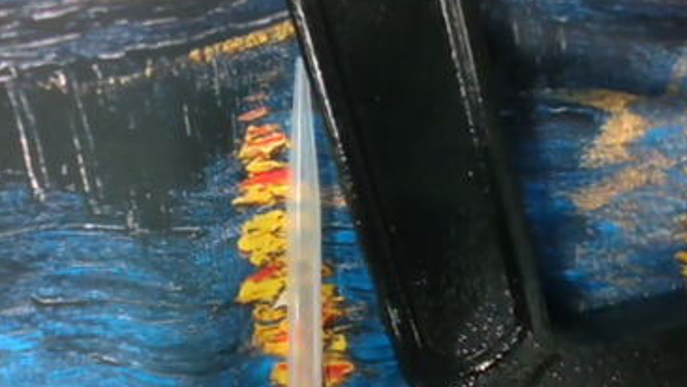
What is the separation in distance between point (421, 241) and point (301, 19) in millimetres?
70

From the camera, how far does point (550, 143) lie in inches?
9.55

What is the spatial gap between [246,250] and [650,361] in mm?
122

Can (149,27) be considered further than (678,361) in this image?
No

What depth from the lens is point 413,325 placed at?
9.71 inches

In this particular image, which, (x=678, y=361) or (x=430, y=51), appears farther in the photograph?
(x=678, y=361)

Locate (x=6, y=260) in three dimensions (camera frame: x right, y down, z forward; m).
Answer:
(-0.096, 0.019, 0.239)

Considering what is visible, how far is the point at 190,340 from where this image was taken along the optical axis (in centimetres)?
24.9

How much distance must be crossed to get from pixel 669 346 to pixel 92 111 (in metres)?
0.176

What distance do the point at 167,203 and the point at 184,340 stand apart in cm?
4.3

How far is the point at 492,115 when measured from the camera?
0.228m

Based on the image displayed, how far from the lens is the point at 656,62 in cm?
23.5

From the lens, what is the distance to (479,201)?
23.6 cm

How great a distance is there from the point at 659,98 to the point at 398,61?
0.075 m

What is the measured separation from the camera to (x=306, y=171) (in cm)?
23.8

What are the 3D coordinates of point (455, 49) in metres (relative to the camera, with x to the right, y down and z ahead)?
(0.029, -0.037, 0.224)

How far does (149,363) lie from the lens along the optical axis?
9.86 inches

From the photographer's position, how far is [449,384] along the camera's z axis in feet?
0.826

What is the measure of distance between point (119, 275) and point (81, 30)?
0.228 ft

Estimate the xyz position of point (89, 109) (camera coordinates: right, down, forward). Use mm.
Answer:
(-69, -23, 228)

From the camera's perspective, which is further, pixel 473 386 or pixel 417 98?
pixel 473 386
